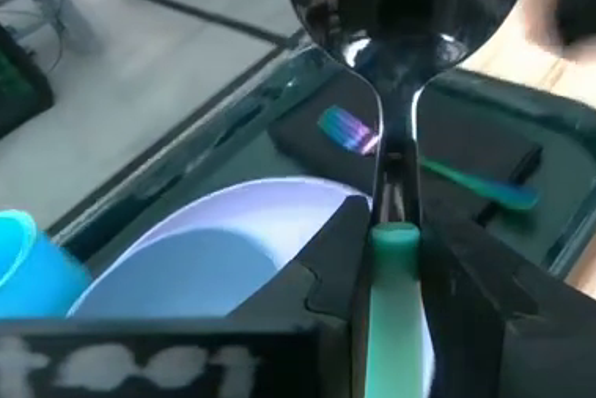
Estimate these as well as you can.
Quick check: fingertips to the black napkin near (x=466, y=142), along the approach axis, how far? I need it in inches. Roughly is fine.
11 in
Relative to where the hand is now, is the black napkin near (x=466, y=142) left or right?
Right
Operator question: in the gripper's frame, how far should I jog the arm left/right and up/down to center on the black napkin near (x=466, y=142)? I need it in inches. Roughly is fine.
Right: 3 in and down: 4 in
